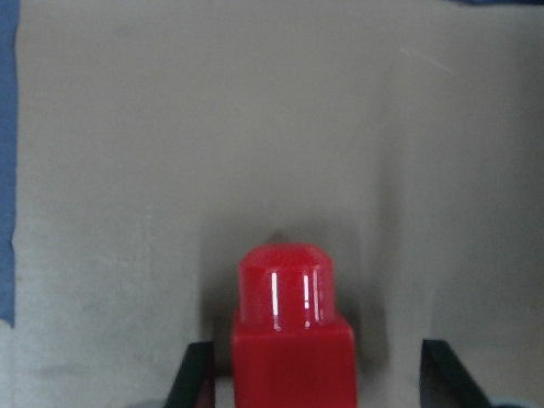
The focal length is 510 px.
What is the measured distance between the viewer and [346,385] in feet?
0.431

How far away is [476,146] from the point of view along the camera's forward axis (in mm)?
163

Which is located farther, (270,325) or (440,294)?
(440,294)

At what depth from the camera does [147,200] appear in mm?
158

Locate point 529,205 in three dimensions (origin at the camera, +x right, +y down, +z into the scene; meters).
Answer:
(0.083, 0.001, 0.165)

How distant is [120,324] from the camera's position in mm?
160

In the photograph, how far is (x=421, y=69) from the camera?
160mm

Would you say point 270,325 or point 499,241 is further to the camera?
point 499,241

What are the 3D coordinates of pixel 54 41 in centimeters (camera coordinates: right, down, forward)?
(-6.6, -5.0, 15.4)

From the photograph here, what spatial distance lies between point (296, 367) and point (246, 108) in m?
0.078

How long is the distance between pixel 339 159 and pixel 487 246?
56 mm

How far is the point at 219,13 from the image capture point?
156 millimetres

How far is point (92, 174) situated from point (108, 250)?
2.4cm

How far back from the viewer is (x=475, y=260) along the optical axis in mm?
165

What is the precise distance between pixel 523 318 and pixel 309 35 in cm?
11.5

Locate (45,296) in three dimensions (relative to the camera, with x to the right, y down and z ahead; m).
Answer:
(-0.069, 0.028, 0.158)

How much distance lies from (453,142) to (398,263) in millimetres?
43

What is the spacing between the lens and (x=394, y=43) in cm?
15.9

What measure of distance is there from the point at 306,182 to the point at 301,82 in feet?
0.103

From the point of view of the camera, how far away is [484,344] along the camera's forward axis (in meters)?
0.166

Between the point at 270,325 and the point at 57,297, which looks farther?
the point at 57,297
